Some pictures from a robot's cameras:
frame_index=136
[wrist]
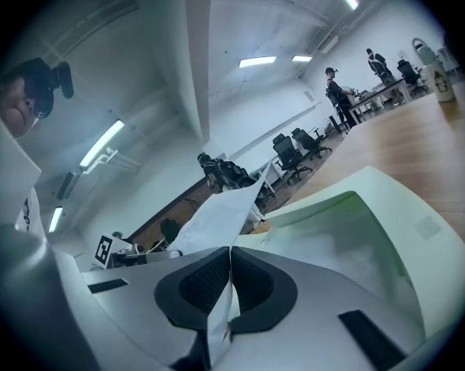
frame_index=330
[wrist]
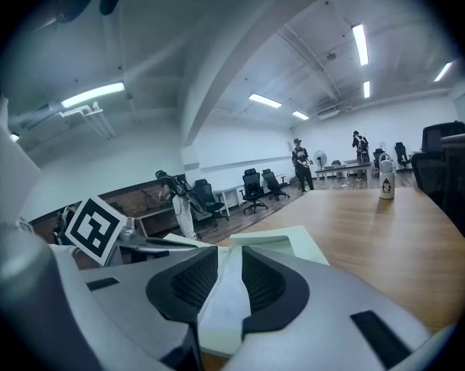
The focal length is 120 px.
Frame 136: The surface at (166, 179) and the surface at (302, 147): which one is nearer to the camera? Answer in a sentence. For the surface at (166, 179) versus the surface at (302, 147), closer to the camera is the surface at (166, 179).
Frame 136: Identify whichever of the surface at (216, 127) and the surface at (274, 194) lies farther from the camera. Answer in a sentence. As for the surface at (216, 127) and the surface at (274, 194), the farther away is the surface at (216, 127).
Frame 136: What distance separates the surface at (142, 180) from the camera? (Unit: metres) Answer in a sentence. Seen from the camera, the surface at (142, 180) lies at a depth of 2.66 meters.
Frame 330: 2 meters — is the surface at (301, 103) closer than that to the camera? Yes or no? No.
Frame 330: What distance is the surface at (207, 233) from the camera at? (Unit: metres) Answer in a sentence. The camera sees the surface at (207, 233) at a depth of 2.23 meters.
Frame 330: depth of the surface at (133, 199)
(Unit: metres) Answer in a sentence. The picture puts the surface at (133, 199) at a depth of 2.23 meters.
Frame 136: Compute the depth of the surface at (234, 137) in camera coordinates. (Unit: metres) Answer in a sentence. The range from the camera to the surface at (234, 137) is 3.09 meters.
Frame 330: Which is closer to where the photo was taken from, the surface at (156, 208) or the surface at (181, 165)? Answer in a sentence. Between the surface at (156, 208) and the surface at (181, 165), the one that comes first in depth is the surface at (156, 208).
